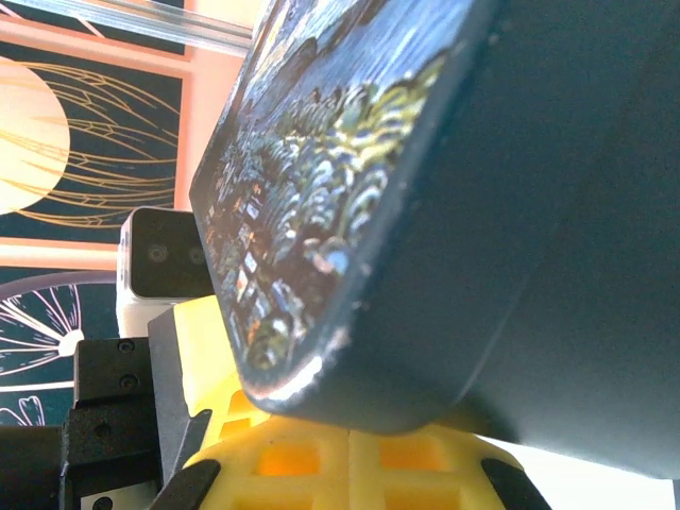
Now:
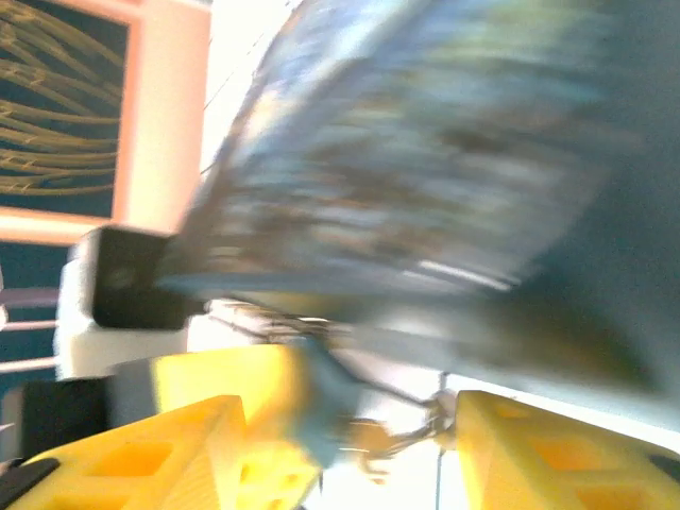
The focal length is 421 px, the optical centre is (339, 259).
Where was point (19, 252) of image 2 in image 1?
[94, 281]
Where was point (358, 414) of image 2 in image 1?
moved
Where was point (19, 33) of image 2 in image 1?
[93, 97]
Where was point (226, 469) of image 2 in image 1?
moved
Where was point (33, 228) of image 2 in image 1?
[105, 260]
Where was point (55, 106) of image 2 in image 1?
[122, 154]
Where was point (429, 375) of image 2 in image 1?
hidden
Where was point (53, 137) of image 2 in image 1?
[120, 180]
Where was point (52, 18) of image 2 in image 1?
[119, 82]
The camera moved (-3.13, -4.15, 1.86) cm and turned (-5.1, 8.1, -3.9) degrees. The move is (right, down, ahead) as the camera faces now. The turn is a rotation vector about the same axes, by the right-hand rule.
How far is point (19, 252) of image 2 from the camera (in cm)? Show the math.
Match in image 1: (94, 281)
Lens distortion: small
Without the rotation = (94, 281) rotated by (5.1, -8.1, 3.9) degrees = (6, 223)
Shift in y = 223 − 252 = -29 px
Pixels from centre = 223 − 259 = -36 px
Depth = (focal length × move down − pixels from centre × move ahead) ÷ shift = (421 × (-4.15) − (-36) × 1.86) ÷ (-29) = (-1747.15 − (-66.96)) ÷ (-29) = -1680.19 ÷ (-29) = 57.9 cm
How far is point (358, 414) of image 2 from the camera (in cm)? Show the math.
Match in image 1: it moved, so can't triangulate
Depth by eye ≈ 10.2 cm
